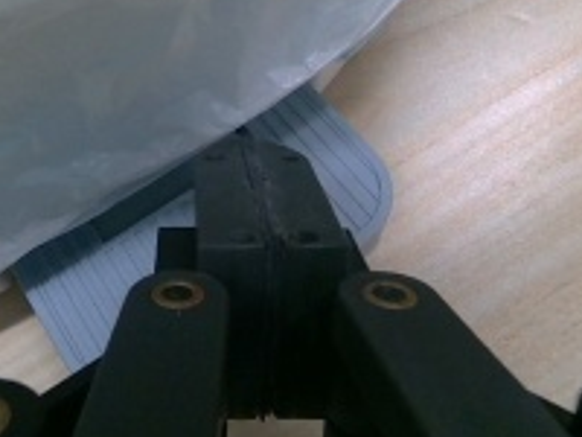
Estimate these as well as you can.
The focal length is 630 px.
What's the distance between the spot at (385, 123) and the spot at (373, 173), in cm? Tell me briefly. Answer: Roughly 2.4 centimetres in a straight line.
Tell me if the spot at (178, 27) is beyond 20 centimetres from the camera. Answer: no
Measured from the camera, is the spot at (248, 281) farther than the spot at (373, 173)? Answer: no
